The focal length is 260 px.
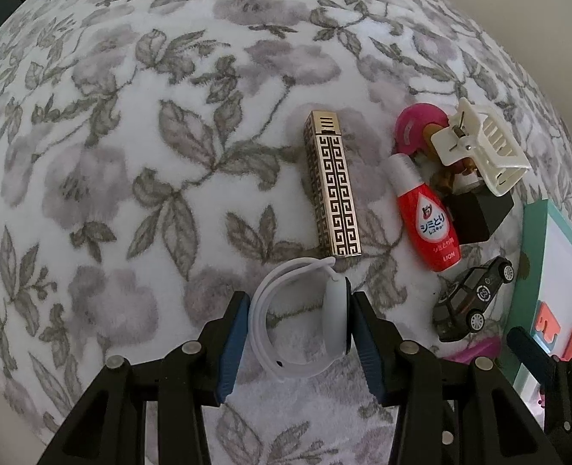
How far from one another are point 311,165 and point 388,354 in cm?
10.5

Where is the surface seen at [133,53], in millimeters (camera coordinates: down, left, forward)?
(-137, 120, 142)

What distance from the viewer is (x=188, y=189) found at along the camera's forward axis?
136 mm

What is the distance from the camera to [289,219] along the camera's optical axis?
0.469 feet

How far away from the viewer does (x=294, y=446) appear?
0.402 feet

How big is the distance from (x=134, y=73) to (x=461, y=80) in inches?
11.49

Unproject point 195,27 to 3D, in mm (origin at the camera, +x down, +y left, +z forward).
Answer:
(-161, 74, 151)

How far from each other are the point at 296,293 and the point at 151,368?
0.084 meters

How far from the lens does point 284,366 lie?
0.122 m

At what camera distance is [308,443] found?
12.4cm

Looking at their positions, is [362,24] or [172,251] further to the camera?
[362,24]

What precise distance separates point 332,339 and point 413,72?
0.218m

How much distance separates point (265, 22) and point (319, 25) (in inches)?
1.78

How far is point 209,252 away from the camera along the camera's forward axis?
0.134 m

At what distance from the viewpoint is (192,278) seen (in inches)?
5.14

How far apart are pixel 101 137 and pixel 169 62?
0.071m

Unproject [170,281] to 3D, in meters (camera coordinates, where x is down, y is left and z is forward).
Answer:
(0.026, 0.061, 0.128)

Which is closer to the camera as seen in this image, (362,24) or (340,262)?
(340,262)

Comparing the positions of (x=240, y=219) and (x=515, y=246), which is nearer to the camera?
(x=240, y=219)

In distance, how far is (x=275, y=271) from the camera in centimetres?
12.4

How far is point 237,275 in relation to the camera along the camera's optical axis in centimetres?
13.5
